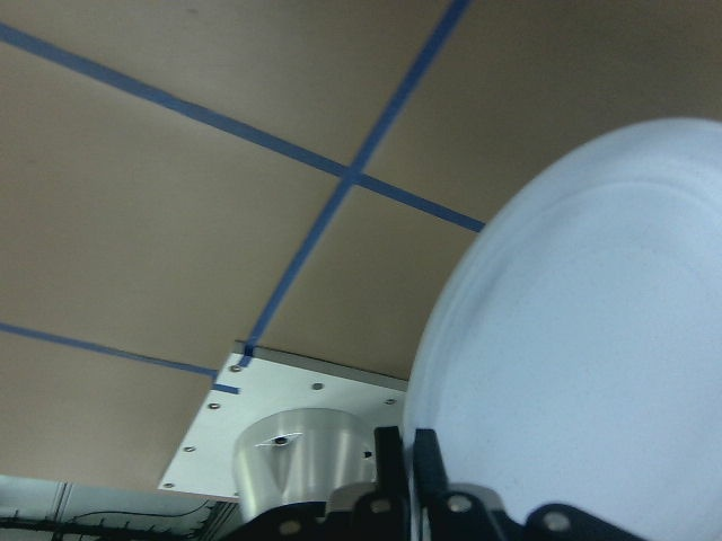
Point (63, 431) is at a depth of 46.6 cm.
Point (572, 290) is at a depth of 19.2 cm.
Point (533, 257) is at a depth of 18.2 cm.
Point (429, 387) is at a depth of 17.9 cm.
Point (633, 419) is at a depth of 21.2 cm.
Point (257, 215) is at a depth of 35.8 cm.
